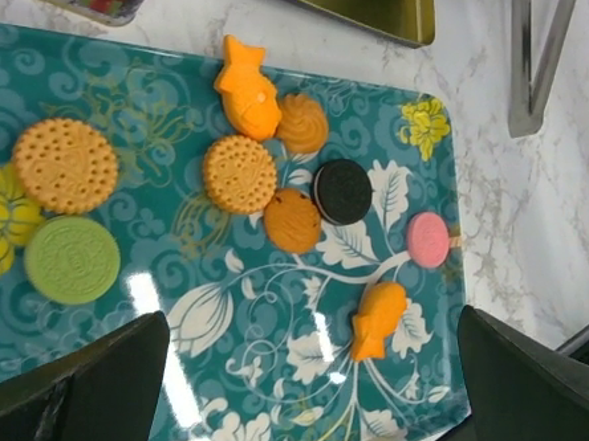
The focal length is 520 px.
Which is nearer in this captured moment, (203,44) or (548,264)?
(203,44)

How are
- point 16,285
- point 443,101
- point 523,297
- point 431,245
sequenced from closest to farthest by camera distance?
point 16,285 < point 431,245 < point 443,101 < point 523,297

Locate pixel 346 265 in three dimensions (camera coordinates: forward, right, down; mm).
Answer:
(368, 37, 32)

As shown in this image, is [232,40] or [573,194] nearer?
[232,40]

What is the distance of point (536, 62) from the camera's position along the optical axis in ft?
1.754

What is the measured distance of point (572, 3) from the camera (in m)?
0.544

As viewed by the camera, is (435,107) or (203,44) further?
(435,107)

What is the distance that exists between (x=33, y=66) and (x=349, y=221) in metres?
0.205

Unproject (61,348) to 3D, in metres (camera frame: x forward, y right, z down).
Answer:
(0.263, -0.118, 0.065)

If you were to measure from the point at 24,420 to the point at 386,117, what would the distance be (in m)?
0.362

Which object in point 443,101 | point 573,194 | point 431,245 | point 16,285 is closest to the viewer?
point 16,285

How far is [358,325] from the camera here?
0.354m

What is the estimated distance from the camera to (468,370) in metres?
0.135

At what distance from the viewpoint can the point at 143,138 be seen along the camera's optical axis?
0.299 meters

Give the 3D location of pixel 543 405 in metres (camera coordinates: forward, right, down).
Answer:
(0.088, 0.044, 0.033)

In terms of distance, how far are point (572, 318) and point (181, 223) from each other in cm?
43.9

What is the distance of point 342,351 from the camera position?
0.358 metres

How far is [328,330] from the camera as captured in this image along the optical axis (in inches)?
13.90

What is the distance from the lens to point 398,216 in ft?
1.314

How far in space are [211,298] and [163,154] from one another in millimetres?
88

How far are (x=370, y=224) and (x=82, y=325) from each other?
208 millimetres

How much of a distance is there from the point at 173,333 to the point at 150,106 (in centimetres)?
13.0

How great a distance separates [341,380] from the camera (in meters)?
0.355
